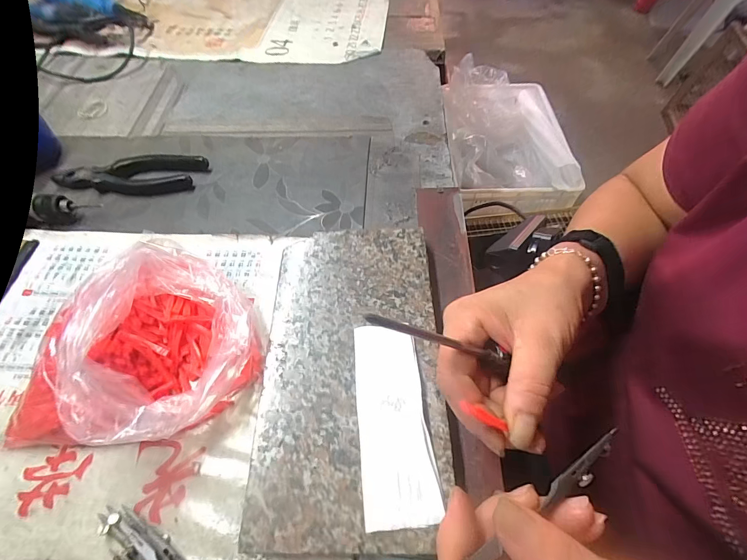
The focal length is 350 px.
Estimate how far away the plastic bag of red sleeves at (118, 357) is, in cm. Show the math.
Endpoints: (39, 347), (264, 347)
Physical size ≈ 17.3 cm
Apparent size = 264 - 39 = 225 px
Distance from the camera = focal length · physical size / apparent size = 350 · 17.3 / 225 = 26.9 cm
